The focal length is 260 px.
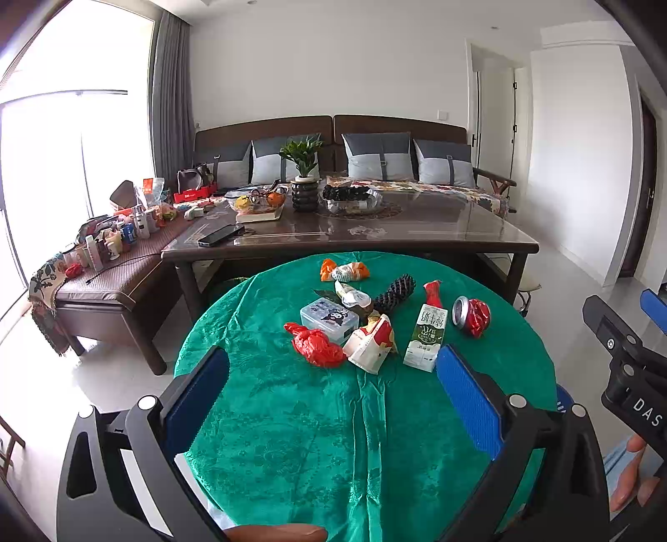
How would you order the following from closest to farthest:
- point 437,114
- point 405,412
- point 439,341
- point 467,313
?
1. point 405,412
2. point 439,341
3. point 467,313
4. point 437,114

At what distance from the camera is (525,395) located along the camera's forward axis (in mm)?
279

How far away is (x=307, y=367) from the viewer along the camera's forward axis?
0.36 m

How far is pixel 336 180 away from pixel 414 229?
4.348 ft

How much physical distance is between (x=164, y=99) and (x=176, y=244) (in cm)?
184.4

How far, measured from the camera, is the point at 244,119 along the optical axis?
6.266 feet

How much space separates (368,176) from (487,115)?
2267mm

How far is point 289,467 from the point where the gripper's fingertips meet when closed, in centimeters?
20.8

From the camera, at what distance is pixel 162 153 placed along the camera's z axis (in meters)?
1.64

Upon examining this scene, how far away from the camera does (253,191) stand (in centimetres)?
84.0

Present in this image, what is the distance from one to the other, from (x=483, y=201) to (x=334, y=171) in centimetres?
125.9

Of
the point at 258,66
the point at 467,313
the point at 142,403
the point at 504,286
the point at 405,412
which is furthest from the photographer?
the point at 258,66

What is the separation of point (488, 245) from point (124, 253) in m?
1.46

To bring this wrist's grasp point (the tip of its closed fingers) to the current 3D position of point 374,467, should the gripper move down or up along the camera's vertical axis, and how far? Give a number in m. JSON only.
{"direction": "down", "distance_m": 0.172}

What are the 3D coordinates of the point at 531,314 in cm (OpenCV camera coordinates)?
(110.7, 19.5, 110.9)

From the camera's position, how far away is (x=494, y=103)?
2222mm

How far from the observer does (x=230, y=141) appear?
193.6 cm

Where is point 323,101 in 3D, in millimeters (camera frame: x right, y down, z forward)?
(-86, -1568, 1871)

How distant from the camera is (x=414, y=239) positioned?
0.72m

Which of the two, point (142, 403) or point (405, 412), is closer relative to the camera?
point (142, 403)

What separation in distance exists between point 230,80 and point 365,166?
5.051 feet

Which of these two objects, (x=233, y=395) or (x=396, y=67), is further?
(x=396, y=67)

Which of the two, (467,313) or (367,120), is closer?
(467,313)

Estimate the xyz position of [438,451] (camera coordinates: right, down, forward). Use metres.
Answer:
(0.125, 0.205, 0.235)

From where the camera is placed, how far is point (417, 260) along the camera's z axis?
26.12 inches

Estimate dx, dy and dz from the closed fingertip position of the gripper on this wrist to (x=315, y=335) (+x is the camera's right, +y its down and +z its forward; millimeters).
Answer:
(-27, 51, 252)

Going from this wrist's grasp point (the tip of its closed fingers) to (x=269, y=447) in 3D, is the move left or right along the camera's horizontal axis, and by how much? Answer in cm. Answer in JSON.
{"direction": "left", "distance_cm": 7.6}
